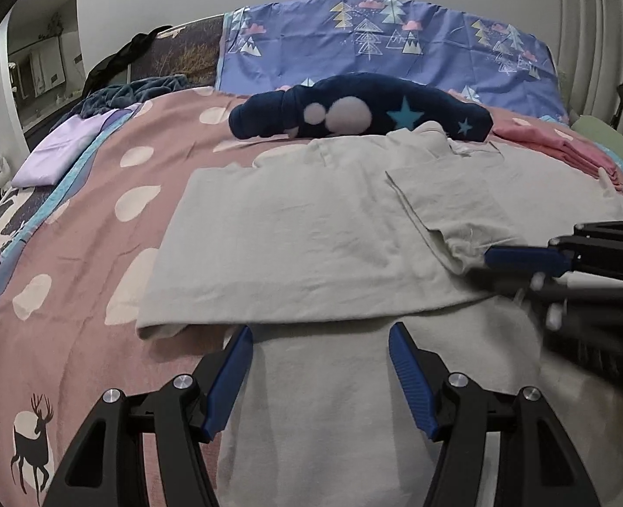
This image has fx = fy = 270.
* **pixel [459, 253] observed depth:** 5.7 inches
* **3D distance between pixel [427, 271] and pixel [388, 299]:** 1.3 inches
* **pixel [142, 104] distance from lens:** 18.5 inches
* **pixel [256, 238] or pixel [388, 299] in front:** pixel [388, 299]
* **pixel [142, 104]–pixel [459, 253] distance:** 27.3 inches
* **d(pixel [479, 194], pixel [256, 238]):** 6.7 inches
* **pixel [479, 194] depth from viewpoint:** 7.0 inches
